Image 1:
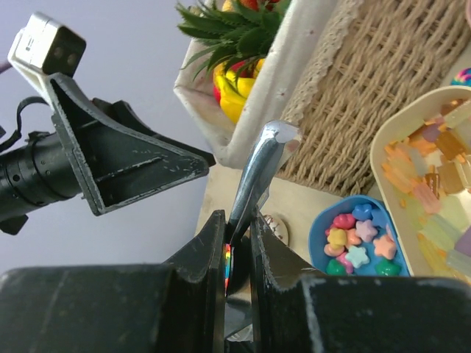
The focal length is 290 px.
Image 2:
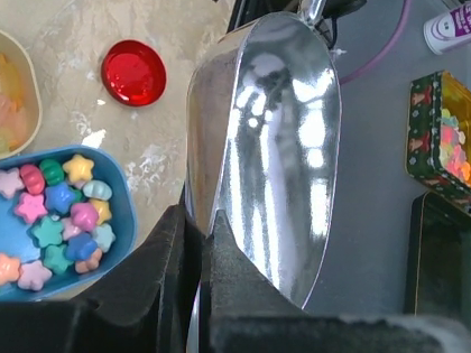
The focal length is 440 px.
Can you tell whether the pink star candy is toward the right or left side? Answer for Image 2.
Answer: left
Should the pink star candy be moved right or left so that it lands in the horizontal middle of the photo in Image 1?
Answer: left
